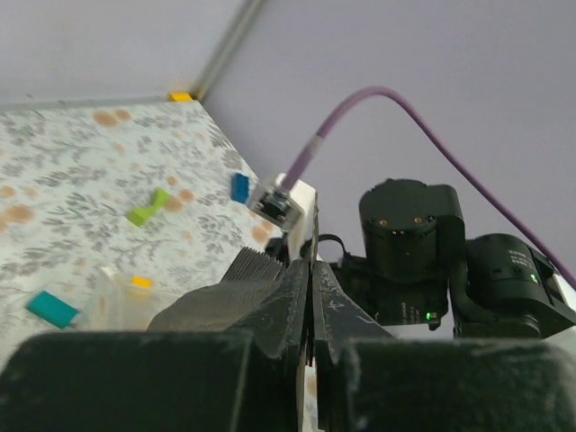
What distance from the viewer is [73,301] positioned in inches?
20.32

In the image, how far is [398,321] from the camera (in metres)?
0.298

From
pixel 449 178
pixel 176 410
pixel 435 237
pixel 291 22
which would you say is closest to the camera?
pixel 176 410

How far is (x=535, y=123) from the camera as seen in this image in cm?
59.1

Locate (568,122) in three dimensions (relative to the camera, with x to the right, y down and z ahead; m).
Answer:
(0.434, -0.145, 0.566)

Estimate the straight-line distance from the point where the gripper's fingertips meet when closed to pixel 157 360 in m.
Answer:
0.117

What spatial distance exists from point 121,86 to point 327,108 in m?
0.406

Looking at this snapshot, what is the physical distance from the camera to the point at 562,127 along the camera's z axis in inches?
22.50

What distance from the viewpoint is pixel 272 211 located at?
11.39 inches

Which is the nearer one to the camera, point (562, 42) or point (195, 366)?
point (195, 366)

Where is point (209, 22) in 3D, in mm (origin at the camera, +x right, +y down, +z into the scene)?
(-155, -386, 783)

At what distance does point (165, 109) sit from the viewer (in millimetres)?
846

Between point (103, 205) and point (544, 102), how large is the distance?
71.2cm

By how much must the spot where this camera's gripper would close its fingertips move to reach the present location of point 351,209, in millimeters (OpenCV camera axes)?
(127, -34, 667)

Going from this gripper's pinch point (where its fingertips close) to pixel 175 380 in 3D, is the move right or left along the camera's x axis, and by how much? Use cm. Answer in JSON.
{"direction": "left", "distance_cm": 1.8}

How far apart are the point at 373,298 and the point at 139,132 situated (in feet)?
2.046

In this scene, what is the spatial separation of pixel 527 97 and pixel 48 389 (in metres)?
0.714

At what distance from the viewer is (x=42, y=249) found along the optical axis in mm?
533

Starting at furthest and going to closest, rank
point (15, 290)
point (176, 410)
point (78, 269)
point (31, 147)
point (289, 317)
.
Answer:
point (31, 147) > point (78, 269) > point (15, 290) > point (289, 317) > point (176, 410)

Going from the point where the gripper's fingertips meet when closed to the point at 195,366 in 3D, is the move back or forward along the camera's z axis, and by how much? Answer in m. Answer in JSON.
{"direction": "back", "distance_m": 0.116}

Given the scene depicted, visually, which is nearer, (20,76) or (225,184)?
(20,76)

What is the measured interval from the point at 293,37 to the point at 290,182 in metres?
0.599

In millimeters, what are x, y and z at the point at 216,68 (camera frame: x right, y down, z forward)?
(-162, -336, 899)

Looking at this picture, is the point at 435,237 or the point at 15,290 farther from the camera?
the point at 15,290

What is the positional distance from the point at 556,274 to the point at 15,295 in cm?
57.9

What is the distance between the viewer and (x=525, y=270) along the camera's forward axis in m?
0.273

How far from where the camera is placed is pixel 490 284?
10.60 inches
